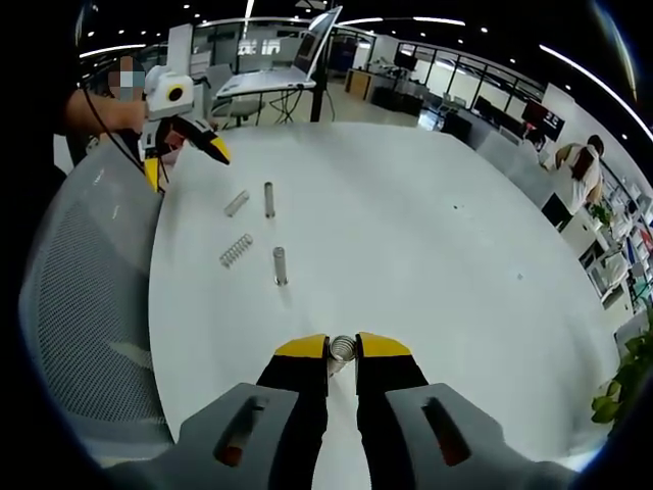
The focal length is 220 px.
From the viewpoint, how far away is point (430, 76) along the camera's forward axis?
4.040 metres

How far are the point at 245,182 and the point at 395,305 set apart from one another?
0.334 metres

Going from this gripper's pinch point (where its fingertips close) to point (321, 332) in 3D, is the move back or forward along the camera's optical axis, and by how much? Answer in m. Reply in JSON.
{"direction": "forward", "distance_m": 0.095}

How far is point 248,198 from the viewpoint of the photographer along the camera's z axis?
0.344m

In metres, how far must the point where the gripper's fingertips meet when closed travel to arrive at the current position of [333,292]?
0.131

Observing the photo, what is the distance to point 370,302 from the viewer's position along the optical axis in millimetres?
254

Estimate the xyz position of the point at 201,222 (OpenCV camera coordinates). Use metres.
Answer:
(-0.211, -0.031, 0.293)

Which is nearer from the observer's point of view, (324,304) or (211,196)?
(324,304)

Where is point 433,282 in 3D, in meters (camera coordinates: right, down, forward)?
(0.142, 0.059, 0.289)

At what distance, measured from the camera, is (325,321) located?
230 mm

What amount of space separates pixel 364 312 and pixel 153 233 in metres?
0.360

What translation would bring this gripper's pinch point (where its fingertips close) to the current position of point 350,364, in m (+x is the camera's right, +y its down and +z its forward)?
(0.011, 0.068, 0.075)

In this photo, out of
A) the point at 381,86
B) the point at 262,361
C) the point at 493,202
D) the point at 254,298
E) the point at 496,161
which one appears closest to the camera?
the point at 262,361

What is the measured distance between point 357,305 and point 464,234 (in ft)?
0.927

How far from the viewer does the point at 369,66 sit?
13.447ft

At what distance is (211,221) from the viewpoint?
29.8 cm

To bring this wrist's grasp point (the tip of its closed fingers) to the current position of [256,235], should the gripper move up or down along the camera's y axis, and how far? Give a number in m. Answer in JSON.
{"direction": "up", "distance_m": 0.071}

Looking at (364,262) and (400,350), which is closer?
(400,350)

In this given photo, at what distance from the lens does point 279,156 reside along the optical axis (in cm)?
45.5

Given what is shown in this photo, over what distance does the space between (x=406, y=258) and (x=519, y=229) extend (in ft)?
1.502

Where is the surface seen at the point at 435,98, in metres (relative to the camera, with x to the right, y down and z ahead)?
(2.511, -3.619, 4.178)

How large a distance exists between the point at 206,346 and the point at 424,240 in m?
0.352

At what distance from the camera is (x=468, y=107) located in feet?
12.568

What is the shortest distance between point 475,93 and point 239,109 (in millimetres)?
5315

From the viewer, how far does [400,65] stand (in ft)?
11.135

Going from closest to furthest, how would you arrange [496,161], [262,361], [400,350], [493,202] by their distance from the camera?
[400,350] → [262,361] → [493,202] → [496,161]

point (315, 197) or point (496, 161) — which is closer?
point (315, 197)
